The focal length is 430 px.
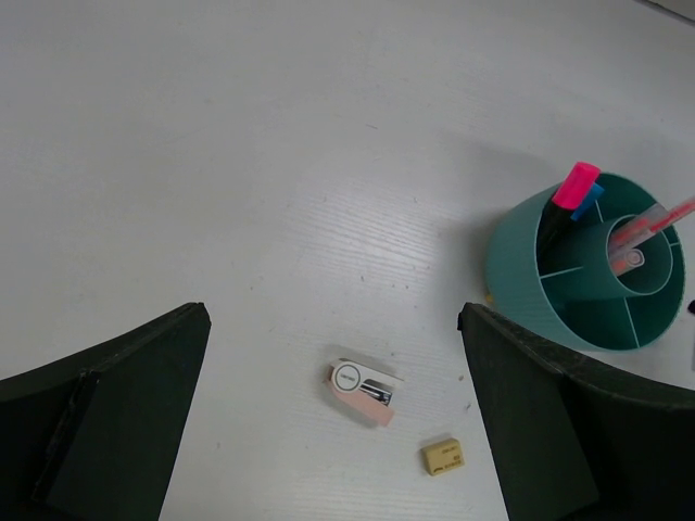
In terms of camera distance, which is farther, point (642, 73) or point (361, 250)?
point (642, 73)

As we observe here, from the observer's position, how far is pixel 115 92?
0.356m

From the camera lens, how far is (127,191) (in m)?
0.347

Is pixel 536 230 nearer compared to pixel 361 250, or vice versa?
pixel 536 230

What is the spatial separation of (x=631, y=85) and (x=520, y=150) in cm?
18.5

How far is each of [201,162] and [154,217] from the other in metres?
0.062

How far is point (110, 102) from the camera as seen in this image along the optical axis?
1.161 ft

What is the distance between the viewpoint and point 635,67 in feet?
1.647

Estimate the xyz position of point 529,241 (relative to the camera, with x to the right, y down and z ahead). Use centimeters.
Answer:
(13.9, -2.0, 33.0)

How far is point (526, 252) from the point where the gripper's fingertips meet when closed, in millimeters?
232

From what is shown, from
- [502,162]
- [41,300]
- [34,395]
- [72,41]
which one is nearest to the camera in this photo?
[34,395]

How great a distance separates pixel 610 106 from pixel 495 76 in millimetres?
149

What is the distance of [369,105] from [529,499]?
37.9cm

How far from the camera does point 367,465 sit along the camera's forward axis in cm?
36.1

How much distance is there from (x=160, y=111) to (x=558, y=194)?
1.096ft

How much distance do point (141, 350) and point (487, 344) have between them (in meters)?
0.093

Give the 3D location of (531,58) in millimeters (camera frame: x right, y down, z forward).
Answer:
(201, -231, 466)

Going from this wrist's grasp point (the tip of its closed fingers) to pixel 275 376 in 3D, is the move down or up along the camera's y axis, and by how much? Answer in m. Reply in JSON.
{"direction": "down", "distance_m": 0.075}

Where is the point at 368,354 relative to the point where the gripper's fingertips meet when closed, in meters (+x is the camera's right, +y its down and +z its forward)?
(0.022, 0.061, 0.226)

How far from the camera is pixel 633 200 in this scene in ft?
1.186

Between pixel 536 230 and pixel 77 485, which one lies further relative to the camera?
pixel 536 230

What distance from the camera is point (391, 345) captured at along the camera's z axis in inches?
15.01

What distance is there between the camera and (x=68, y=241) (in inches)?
13.04

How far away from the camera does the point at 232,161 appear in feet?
1.219

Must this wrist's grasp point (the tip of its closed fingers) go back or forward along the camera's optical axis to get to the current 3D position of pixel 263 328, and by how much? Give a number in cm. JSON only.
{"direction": "forward", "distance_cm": 20.8}

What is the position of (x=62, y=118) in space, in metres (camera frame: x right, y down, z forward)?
(-0.235, -0.121, 0.343)

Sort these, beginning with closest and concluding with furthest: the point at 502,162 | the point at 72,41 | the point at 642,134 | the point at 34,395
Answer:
the point at 34,395, the point at 72,41, the point at 502,162, the point at 642,134
